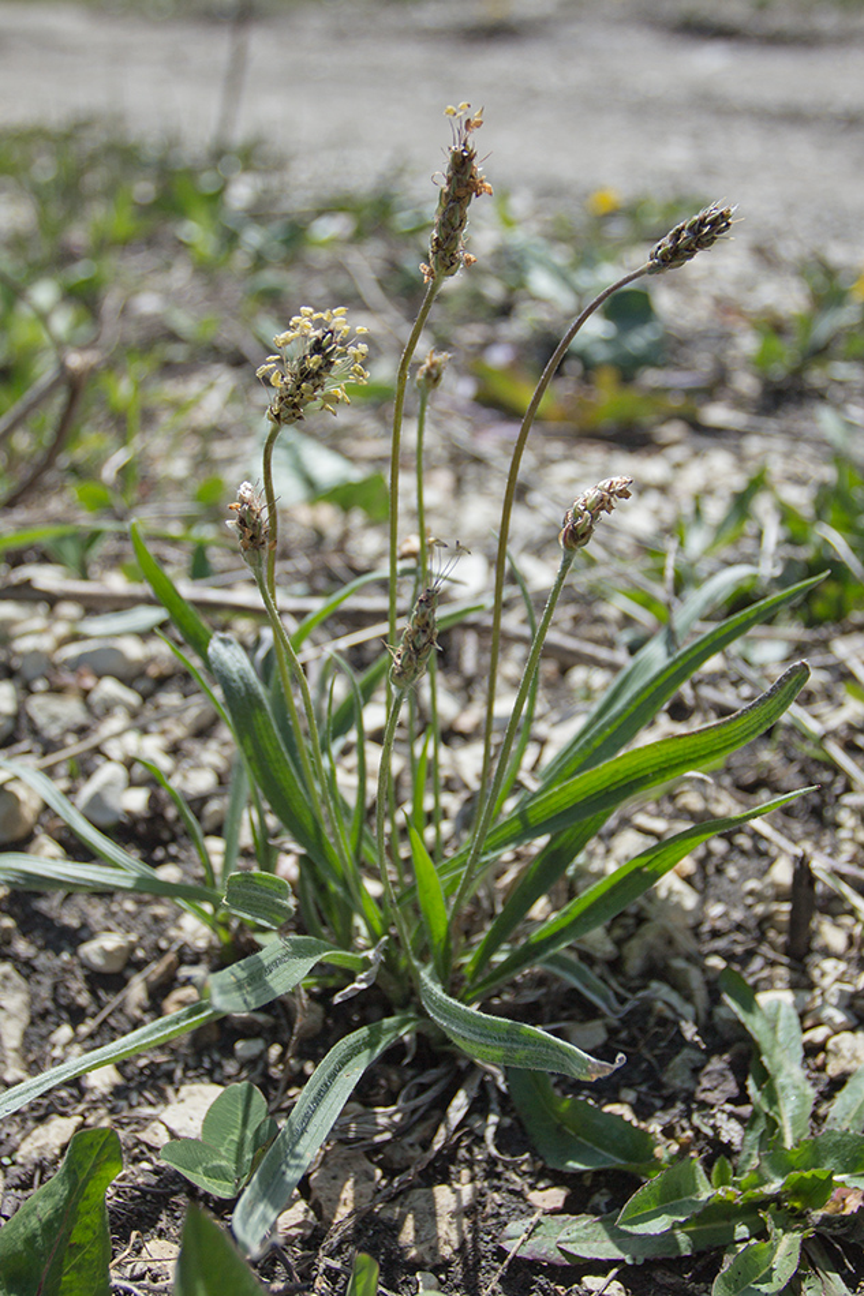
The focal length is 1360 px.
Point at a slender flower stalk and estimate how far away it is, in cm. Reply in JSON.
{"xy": [654, 265], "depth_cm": 28.2}
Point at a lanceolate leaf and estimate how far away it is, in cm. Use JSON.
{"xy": [613, 791], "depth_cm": 35.5}
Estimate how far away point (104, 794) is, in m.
0.453
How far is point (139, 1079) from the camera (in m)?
0.378
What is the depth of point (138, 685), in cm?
51.6
